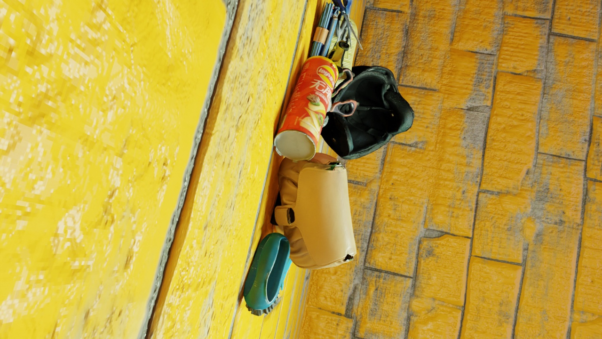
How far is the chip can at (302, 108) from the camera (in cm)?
74.7
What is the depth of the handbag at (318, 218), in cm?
74.4
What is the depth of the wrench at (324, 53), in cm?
97.6
